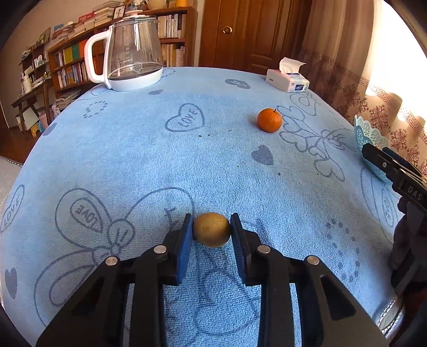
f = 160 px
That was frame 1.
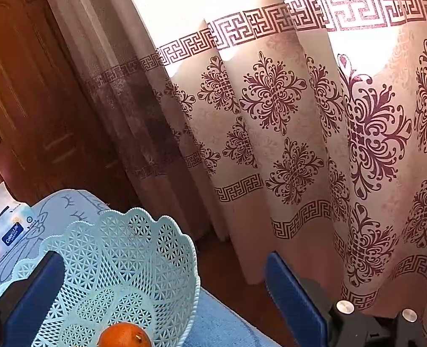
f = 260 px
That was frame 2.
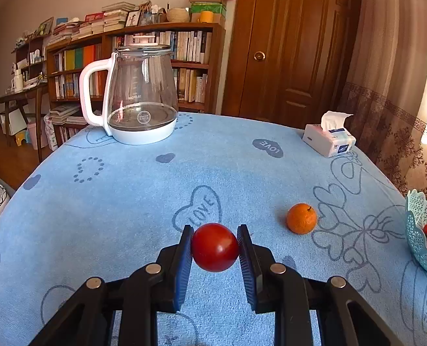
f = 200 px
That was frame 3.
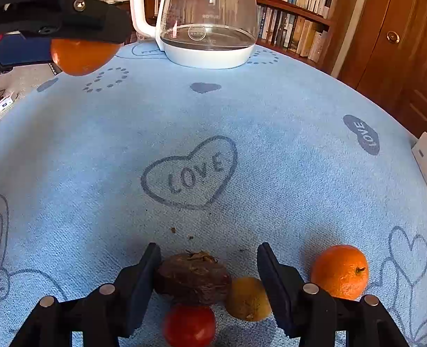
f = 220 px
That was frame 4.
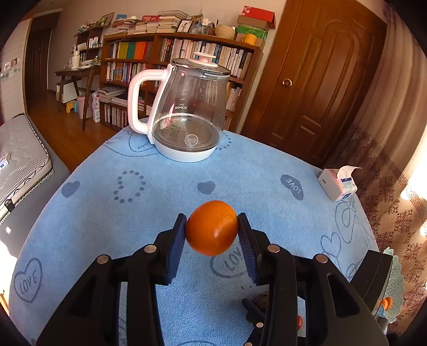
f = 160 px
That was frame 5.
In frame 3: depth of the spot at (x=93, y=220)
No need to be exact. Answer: I'd say 20cm.
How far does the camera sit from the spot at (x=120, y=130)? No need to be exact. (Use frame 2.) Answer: About 95cm from the camera.
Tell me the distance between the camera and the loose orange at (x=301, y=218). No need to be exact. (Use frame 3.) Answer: The camera is 22cm from the loose orange at (x=301, y=218).
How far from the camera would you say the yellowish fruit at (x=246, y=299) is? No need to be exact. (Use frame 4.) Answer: About 10cm.
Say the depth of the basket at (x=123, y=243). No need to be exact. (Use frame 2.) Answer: About 25cm from the camera.
